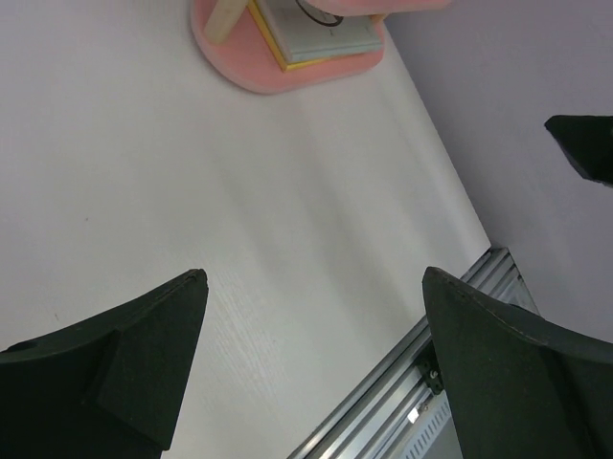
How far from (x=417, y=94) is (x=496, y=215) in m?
0.33

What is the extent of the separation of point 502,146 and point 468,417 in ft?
2.56

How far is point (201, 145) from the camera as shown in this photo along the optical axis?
482 millimetres

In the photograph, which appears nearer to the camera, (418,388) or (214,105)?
(214,105)

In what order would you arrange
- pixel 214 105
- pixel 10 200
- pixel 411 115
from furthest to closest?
pixel 411 115 → pixel 214 105 → pixel 10 200

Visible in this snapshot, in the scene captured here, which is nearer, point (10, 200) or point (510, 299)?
point (10, 200)

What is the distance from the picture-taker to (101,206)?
0.40 m

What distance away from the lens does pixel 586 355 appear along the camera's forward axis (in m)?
0.06

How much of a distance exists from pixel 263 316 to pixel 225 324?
5.2cm

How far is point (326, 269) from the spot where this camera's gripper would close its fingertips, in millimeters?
403

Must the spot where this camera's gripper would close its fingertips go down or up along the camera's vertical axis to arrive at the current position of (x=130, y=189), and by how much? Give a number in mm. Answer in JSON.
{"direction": "up", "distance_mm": 65}

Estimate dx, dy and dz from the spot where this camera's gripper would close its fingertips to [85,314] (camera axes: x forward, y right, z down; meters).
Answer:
(0.218, -0.224, 0.064)

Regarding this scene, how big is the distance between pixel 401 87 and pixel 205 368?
65.2 centimetres

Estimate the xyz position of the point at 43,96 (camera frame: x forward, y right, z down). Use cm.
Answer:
(39.1, -28.3, -14.2)

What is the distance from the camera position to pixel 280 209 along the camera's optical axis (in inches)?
20.78

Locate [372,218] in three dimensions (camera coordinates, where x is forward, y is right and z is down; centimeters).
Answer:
(63.0, 10.2, -2.0)

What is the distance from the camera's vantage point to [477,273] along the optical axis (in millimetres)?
779

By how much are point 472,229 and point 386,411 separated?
438 mm

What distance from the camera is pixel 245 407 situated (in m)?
0.43

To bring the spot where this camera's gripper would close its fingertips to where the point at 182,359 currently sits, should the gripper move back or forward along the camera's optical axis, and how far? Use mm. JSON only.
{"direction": "back", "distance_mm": 27}

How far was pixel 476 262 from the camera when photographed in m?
0.79

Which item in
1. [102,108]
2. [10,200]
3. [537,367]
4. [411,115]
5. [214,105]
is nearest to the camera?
[537,367]

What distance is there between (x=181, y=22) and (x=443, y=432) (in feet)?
2.42

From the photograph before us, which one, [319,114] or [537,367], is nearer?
[537,367]

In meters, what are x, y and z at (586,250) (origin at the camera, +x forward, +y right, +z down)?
(0.744, 0.554, 0.040)

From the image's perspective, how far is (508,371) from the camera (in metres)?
0.08

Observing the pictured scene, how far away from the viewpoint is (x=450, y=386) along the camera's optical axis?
0.12 meters
